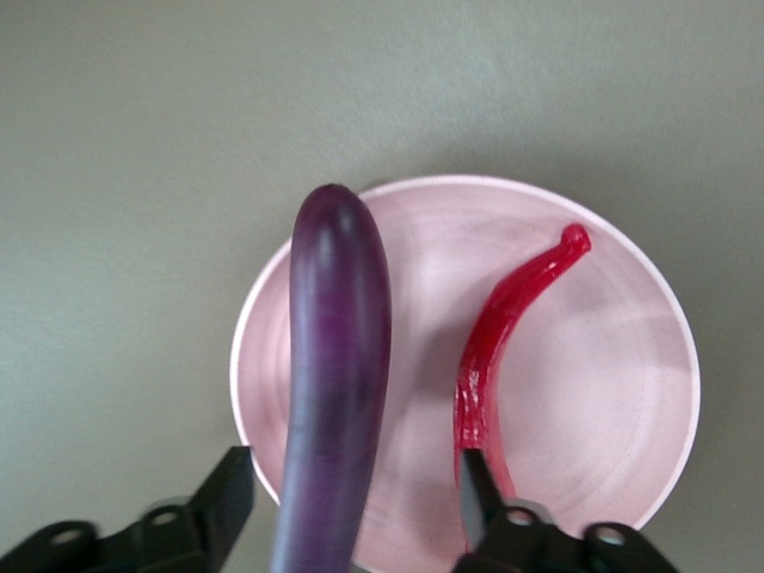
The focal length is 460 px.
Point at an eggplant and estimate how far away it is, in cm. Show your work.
Location: (340, 315)
Endpoints: (291, 377), (386, 383)
Size in pixels = √((386 - 291)² + (383 - 377)²) = 95 px
True size ≈ 3.5 cm
Depth = focal length × true size / size in pixels = 460 × 3.5 / 95 = 16.9 cm
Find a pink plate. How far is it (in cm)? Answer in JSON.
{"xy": [601, 382], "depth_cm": 20.1}
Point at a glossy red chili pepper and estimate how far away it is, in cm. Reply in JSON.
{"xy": [475, 408], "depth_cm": 20.2}
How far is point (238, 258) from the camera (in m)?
0.219
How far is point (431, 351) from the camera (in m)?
0.210
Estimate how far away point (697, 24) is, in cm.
16.7
